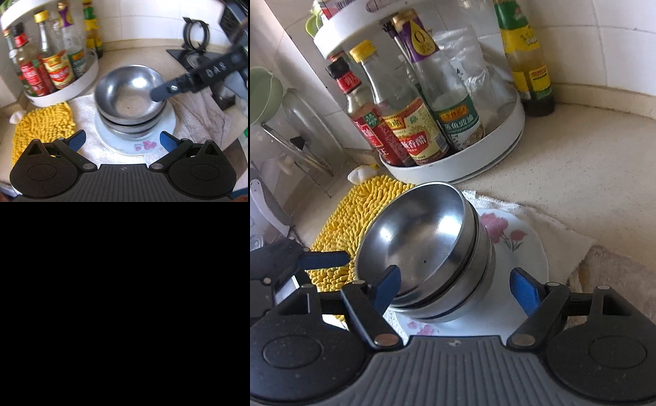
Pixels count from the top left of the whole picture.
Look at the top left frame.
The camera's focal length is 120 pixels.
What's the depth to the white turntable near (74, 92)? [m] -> 0.289 m
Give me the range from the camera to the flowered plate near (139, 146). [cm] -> 19.4 cm
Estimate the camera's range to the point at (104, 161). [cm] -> 20.1 cm
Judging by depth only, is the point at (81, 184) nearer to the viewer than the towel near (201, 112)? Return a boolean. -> True
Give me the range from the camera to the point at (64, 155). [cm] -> 6.8 cm
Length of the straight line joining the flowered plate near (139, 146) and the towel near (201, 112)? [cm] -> 19.9 cm
